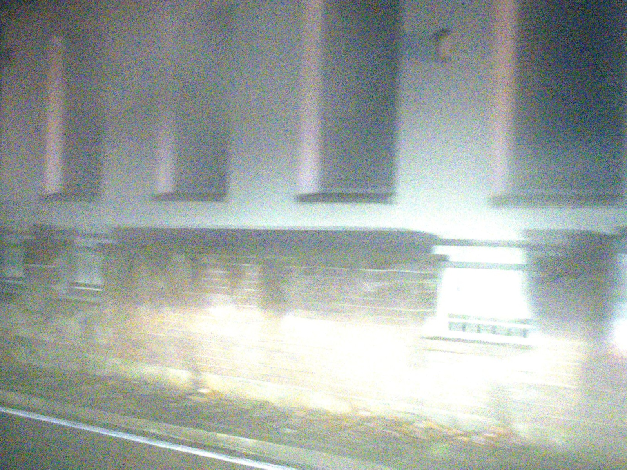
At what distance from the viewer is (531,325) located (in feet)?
32.2

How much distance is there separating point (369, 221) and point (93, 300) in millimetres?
2877

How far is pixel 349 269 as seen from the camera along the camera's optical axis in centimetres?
959

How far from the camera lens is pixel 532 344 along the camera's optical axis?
9.77 m

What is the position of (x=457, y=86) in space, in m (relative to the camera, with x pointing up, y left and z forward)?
(1.16, -1.13, 10.51)

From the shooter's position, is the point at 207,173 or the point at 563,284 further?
the point at 207,173

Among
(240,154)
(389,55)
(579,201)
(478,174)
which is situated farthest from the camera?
(240,154)

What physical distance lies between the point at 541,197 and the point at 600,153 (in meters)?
0.62

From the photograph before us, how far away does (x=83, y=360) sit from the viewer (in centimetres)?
1250

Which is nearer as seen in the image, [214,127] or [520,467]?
[520,467]

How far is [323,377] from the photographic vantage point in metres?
9.76

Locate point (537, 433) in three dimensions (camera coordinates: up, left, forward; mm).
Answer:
(-1199, -1360, 8152)

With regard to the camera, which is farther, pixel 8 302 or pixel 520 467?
pixel 8 302

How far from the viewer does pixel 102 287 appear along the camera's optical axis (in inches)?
575

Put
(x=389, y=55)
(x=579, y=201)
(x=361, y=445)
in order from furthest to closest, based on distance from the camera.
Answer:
1. (x=389, y=55)
2. (x=579, y=201)
3. (x=361, y=445)

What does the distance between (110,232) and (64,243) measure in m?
0.85

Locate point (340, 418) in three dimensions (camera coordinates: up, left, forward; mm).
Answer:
(-1295, -191, 9563)

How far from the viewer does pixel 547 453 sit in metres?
8.03

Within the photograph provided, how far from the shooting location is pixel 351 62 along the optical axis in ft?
38.8

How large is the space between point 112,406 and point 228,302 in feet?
3.98

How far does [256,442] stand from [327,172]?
3484 millimetres

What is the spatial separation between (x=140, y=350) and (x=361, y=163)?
252 centimetres

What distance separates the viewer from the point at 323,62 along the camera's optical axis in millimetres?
11910
